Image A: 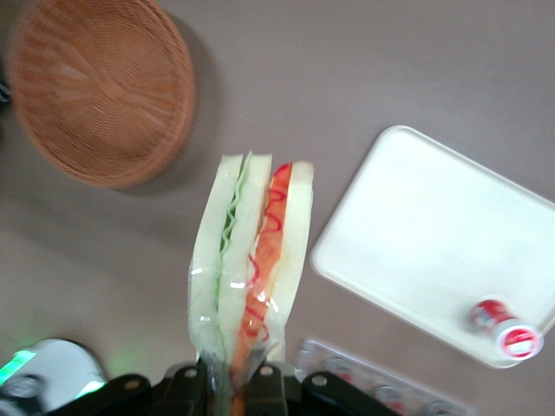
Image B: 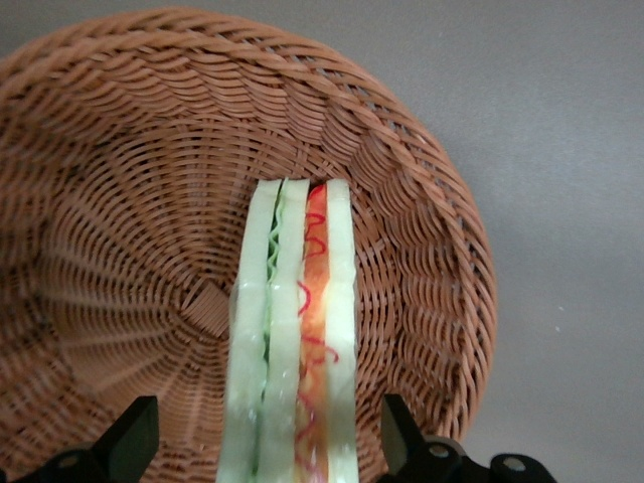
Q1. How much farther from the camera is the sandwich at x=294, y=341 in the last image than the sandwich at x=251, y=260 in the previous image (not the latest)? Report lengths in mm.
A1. 21

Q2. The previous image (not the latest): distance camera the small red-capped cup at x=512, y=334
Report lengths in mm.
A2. 443

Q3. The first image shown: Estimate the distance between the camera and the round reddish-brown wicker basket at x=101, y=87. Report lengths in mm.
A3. 530

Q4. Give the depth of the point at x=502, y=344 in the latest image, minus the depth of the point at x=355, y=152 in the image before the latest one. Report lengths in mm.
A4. -268

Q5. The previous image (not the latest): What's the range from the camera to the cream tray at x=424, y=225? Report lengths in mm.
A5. 515

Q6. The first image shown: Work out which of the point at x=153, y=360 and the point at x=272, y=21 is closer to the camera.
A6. point at x=272, y=21

